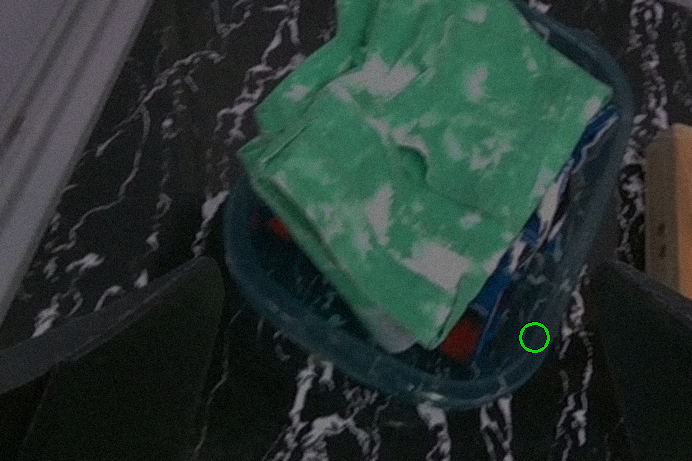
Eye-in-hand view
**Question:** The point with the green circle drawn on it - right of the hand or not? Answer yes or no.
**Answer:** Yes.

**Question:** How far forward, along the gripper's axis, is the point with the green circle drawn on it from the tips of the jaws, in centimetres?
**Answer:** 13.2 cm from the fingertips.

